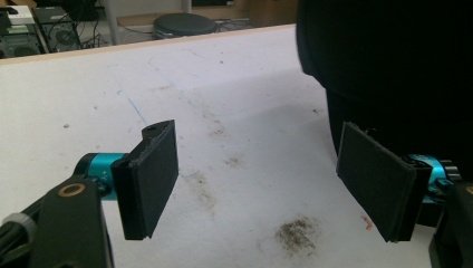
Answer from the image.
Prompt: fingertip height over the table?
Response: 7.3 cm

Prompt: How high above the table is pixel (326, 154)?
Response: 0.0 cm

